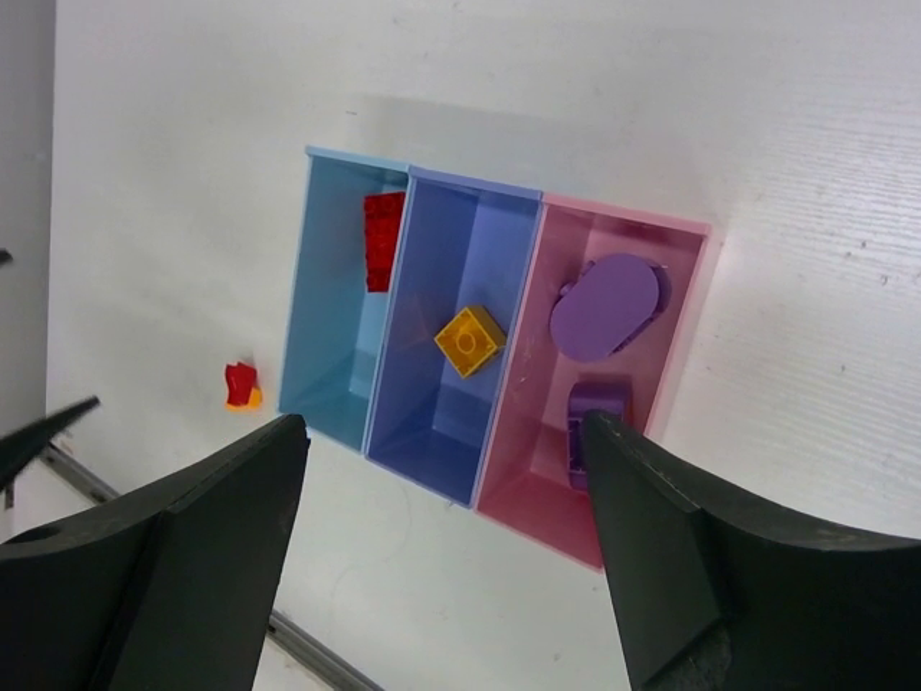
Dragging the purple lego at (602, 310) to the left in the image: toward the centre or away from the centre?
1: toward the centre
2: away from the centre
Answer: 1
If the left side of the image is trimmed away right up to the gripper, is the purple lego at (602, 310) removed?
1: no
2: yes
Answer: 1
